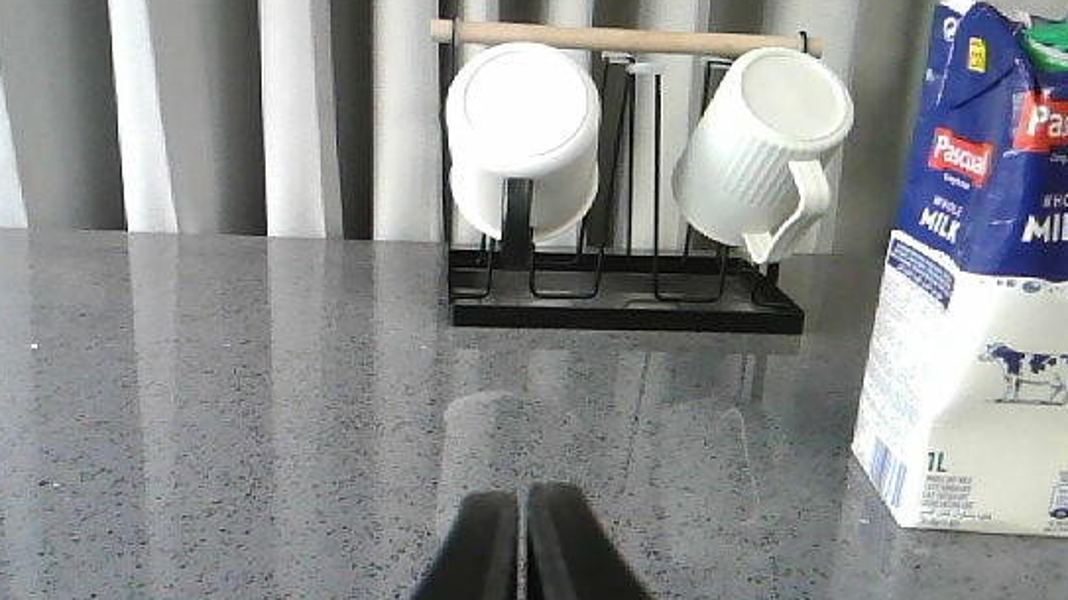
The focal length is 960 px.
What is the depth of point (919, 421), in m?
0.382
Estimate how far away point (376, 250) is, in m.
0.742
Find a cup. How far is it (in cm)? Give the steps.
Pixel: (748, 181)
Edge pixels: (721, 241), (819, 61)
Span in pixels = √((819 − 721)² + (241 − 61)²) = 205 px
Actual span ≈ 11.8 cm
Distance = focal length × actual span / span in pixels = 960 × 11.8 / 205 = 55.3 cm
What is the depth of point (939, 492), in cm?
38.5
